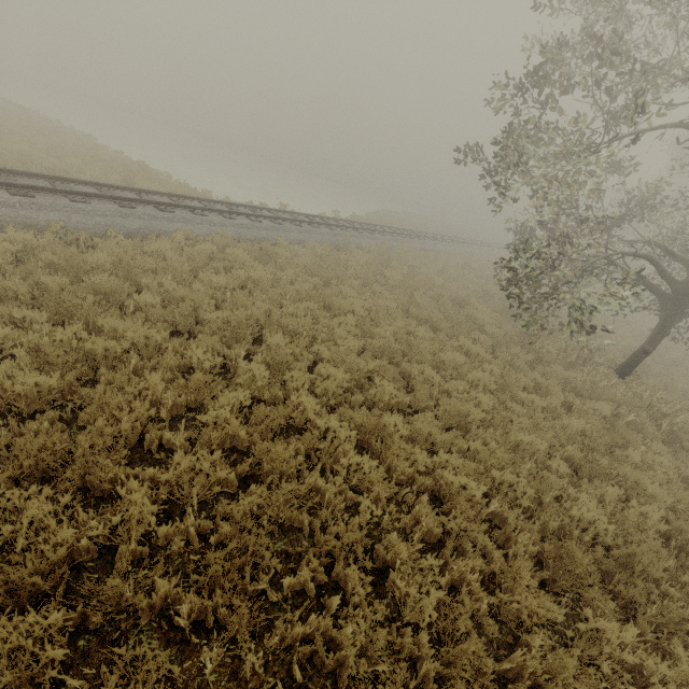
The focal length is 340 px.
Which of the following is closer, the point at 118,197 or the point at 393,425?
the point at 393,425

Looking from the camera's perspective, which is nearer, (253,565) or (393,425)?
(253,565)

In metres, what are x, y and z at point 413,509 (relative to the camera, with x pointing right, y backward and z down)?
(0.89, -4.42, 2.12)

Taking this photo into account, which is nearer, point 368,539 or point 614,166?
point 368,539

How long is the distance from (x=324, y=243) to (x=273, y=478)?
41.0 feet

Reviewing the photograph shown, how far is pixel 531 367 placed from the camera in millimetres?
10977

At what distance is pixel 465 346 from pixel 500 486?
4.88 meters

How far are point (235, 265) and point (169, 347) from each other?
4.73 m

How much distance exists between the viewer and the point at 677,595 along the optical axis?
453cm

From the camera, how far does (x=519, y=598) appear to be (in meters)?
3.64

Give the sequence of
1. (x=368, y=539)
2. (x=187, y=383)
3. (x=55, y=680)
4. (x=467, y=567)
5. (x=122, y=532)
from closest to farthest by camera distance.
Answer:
(x=55, y=680), (x=122, y=532), (x=467, y=567), (x=368, y=539), (x=187, y=383)

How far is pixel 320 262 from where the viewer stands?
1316 centimetres

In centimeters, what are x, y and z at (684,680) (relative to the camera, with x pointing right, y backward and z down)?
(345, -350, 342)

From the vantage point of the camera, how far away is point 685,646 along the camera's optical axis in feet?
13.5

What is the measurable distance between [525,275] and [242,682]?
10161mm

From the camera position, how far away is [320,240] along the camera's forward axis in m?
15.9

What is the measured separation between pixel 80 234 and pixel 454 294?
40.6 ft

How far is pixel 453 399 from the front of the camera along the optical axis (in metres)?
7.04

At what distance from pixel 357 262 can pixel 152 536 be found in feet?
41.6

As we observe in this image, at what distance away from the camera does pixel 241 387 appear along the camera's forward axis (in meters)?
5.95

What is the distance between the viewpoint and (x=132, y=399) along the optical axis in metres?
4.64

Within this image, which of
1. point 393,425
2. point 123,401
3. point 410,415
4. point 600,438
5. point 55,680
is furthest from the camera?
point 600,438
